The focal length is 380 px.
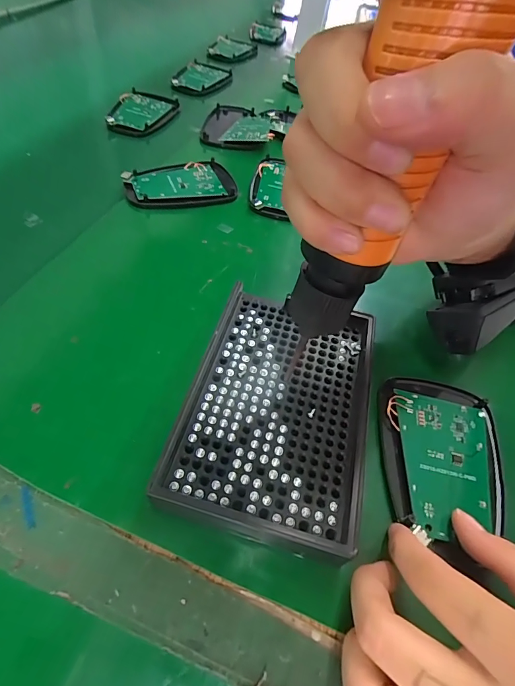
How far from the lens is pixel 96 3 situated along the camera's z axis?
2.251 feet

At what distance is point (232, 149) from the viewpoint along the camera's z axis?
394 mm

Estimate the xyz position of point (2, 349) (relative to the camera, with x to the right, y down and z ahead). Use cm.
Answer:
(-15.3, 0.4, 22.4)

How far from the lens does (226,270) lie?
0.28 metres

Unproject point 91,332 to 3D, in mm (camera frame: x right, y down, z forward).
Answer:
(-104, -7, 235)

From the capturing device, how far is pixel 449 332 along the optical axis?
0.22m

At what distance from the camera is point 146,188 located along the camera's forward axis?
1.057 ft

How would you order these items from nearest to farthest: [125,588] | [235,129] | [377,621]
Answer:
[377,621], [125,588], [235,129]

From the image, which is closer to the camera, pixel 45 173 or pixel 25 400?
pixel 25 400

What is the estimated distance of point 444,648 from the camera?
0.13m

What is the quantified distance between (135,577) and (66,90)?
35.02 inches

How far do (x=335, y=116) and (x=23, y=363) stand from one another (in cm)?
21.1

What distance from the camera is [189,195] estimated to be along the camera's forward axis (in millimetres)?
326

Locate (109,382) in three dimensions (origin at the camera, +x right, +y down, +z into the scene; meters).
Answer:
(-0.084, 0.022, 0.214)

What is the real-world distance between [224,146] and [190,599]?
393 mm

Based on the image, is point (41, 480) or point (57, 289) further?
point (57, 289)

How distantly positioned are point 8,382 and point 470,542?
0.24 meters

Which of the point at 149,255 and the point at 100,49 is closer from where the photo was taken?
the point at 149,255

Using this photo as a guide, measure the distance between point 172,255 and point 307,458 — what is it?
18.2cm

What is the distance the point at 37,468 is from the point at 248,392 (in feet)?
0.35

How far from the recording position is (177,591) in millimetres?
158

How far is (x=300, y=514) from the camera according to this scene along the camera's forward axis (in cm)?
16.9

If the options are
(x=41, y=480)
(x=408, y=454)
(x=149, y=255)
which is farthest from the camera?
(x=149, y=255)
